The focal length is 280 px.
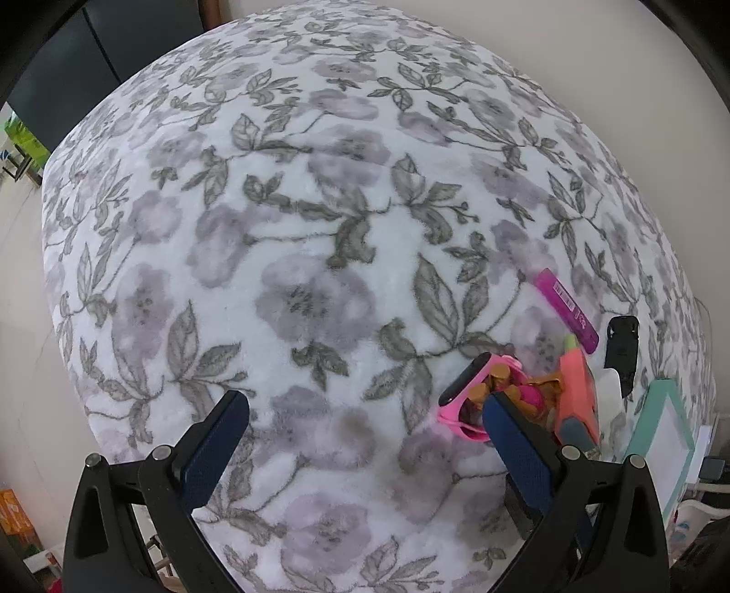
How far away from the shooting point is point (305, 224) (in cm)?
17.6

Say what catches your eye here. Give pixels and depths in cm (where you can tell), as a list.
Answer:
- tray (662, 434)
- dark cabinet (105, 50)
- pink smartwatch (466, 397): 14.6 cm

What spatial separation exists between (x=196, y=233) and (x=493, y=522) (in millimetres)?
300

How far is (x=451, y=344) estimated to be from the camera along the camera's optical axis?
16.8cm

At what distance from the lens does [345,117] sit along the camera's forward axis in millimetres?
200

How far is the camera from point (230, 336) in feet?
0.52

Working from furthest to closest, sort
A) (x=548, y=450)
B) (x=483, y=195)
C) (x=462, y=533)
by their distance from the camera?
(x=483, y=195) > (x=462, y=533) > (x=548, y=450)

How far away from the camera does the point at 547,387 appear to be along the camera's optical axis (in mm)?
132

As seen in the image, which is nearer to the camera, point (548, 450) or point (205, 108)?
point (548, 450)

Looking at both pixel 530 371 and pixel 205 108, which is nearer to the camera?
pixel 530 371

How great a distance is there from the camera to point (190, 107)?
196 millimetres

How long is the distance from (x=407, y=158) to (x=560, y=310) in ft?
0.54

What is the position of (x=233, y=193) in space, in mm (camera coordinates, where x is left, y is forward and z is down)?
(96, 177, -89)

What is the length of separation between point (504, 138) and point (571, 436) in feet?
0.86

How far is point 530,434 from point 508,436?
1.2 cm

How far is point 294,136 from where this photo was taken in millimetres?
191

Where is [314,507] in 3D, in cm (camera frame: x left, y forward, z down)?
(3.0, 14.1, 12.0)

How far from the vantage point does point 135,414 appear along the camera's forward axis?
0.460ft
